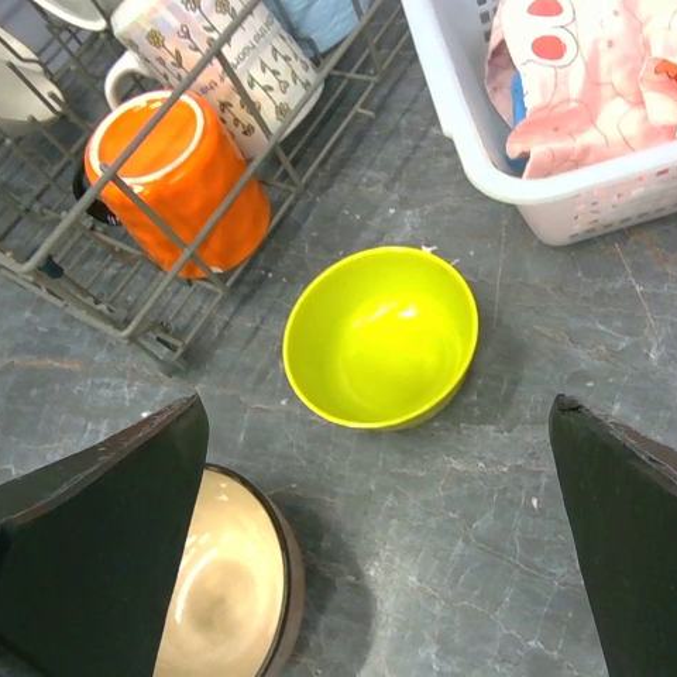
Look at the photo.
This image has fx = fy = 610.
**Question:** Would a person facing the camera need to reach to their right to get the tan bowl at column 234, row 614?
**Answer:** Yes.

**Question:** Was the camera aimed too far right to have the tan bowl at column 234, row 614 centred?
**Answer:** Yes.

